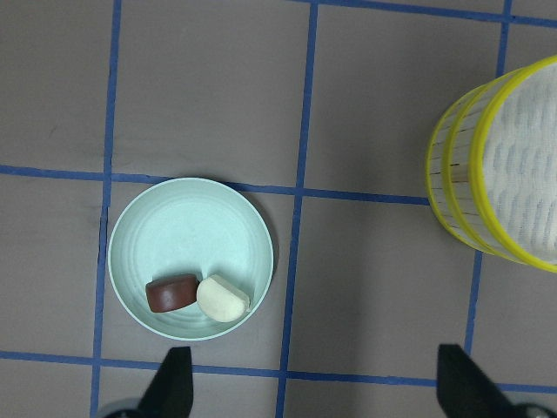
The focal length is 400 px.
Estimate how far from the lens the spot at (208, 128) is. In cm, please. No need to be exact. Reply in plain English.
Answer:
The spot at (208, 128) has a depth from the camera of 51 cm.
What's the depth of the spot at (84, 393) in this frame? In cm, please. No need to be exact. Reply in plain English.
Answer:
The spot at (84, 393) appears at a camera distance of 52 cm.
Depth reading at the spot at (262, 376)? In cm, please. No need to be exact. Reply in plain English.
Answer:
From the lens, the spot at (262, 376) is about 53 cm away.
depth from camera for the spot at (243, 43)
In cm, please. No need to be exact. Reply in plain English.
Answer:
Along the camera's viewing axis, the spot at (243, 43) is 50 cm out.
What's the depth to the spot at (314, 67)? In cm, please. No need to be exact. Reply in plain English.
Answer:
The spot at (314, 67) appears at a camera distance of 51 cm.
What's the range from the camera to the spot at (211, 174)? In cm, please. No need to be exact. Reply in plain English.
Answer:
The camera is separated from the spot at (211, 174) by 51 cm.
